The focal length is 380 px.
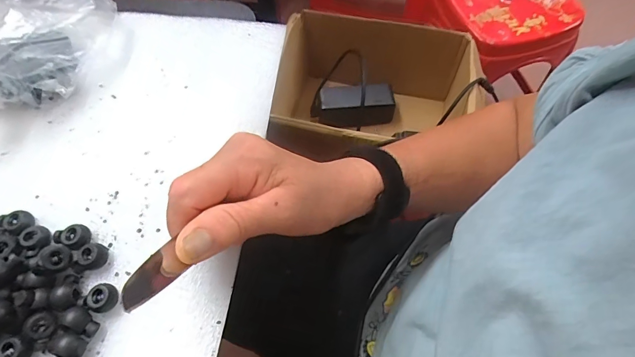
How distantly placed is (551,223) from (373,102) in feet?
1.493

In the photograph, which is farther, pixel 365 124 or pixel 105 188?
pixel 365 124

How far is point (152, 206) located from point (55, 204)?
74 mm

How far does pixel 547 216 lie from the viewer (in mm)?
216

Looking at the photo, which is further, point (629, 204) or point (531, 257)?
point (531, 257)

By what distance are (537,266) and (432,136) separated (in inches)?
5.77

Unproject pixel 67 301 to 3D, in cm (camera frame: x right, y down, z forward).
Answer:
(-15.6, 7.6, 23.9)

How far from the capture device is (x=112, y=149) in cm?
29.7

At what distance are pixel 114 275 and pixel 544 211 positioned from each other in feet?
0.892

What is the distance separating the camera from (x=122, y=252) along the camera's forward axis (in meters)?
0.263

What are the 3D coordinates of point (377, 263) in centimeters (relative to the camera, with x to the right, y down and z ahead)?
(6.8, 9.6, 43.1)

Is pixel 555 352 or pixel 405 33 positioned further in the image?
pixel 405 33

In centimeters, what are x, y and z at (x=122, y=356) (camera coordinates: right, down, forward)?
(-11.9, 10.9, 23.4)

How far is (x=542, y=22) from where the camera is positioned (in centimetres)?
80.6

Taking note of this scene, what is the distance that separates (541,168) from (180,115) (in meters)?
0.260

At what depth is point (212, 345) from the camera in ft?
0.794

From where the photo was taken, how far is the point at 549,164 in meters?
0.227

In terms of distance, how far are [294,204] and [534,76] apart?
100.0cm

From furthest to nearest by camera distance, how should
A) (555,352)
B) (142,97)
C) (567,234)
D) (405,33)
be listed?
(405,33) > (142,97) > (567,234) > (555,352)

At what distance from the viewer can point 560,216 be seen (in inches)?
8.36

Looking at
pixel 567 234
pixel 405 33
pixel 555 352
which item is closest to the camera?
pixel 555 352

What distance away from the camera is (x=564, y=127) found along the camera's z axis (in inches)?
9.25

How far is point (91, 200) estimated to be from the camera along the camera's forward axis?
0.281 m
